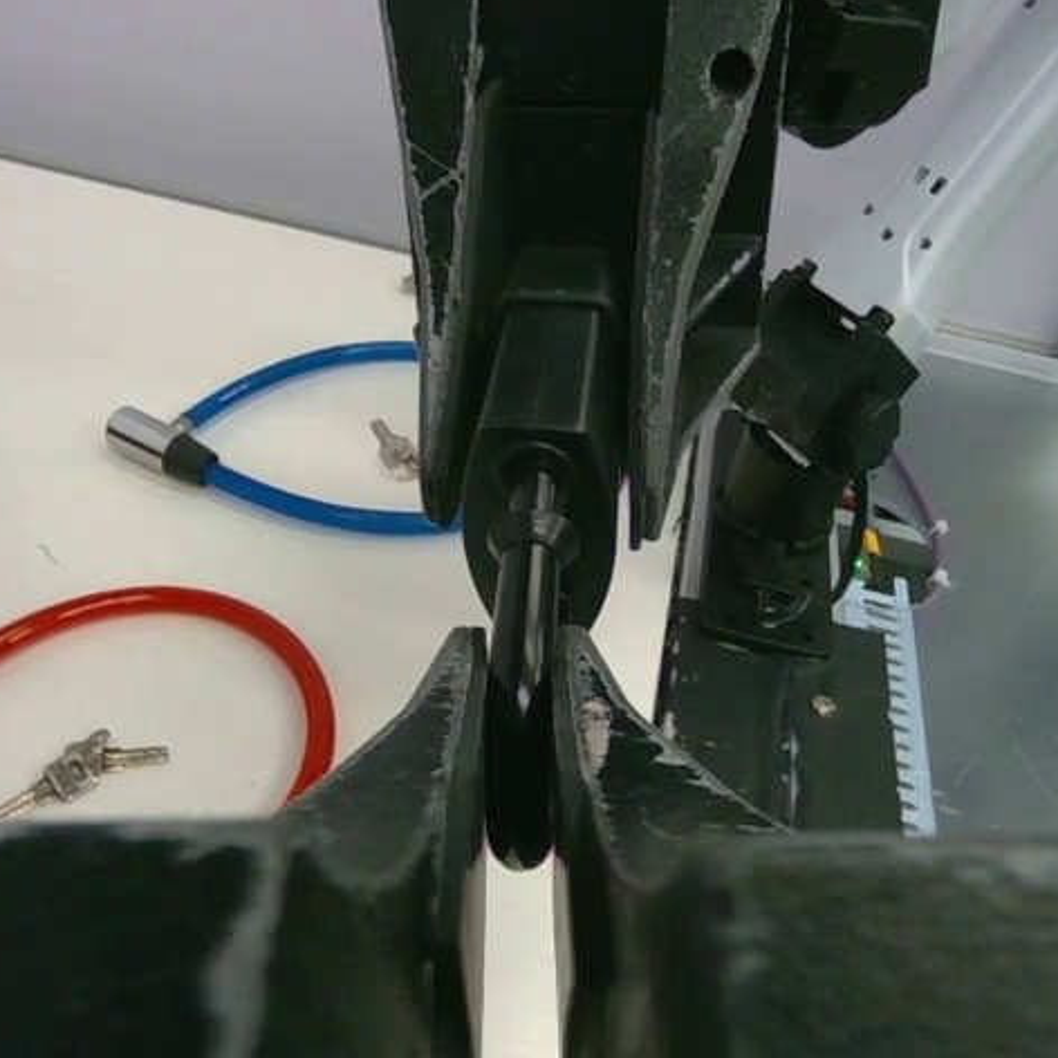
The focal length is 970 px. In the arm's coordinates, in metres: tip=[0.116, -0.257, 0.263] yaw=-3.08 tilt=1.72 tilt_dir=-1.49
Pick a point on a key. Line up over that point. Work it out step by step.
Key: at (77, 769)
Going straight down, the gripper lands at: (522, 644)
Error right in the image: about -0.157 m
Error up in the image: about 0.127 m (as if seen from straight overhead; perspective puts the point's pixel below the landing spot)
Image right, in the arm's axes = (cos(yaw), sin(yaw)) = (cos(-3.08), sin(-3.08)) = (-0.998, -0.062)
Image up, in the arm's axes = (-sin(yaw), cos(yaw)) = (0.062, -0.998)
Move = error right * image right + error up * image up = -0.157 * (-0.998, -0.062) + 0.127 * (0.062, -0.998) = (0.165, -0.117) m
Goal = tip + move = (0.116, -0.257) + (0.165, -0.117) = (0.281, -0.374) m
Length of the move = sqrt(0.165^2 + (-0.117)^2) = 0.202 m
Already lined up (within 0.02 m)? 0.202 >= 0.02, so no
